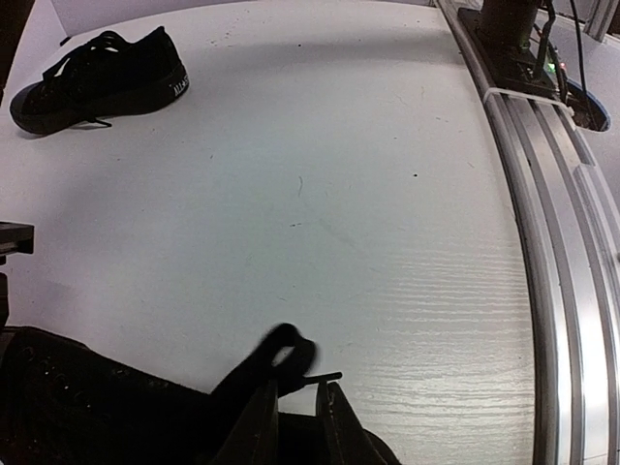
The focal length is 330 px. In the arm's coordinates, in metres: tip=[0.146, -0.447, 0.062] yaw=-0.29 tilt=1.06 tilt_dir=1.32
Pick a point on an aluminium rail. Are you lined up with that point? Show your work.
Aluminium rail: pixel (562, 252)
Spot straight below the gripper: (311, 406)
Offset right in the image ≈ 0.160 m
Offset up in the image ≈ 0.070 m
Image right, in the arm's axes = (cos(yaw), sin(yaw)) = (cos(-0.29), sin(-0.29)) = (0.958, -0.286)
Image up, in the arm's axes = (-sin(yaw), cos(yaw)) = (0.286, 0.958)
Move = offset right * image right + offset up * image up = 0.160 * (0.958, -0.286) + 0.070 * (0.286, 0.958) = (0.173, 0.021) m
New position = tip + move = (0.146, -0.447) + (0.173, 0.021) = (0.319, -0.426) m
Length of the move = sqrt(0.173^2 + 0.021^2) = 0.174 m
Lined up (within 0.02 m)? 0.174 >= 0.02, so no
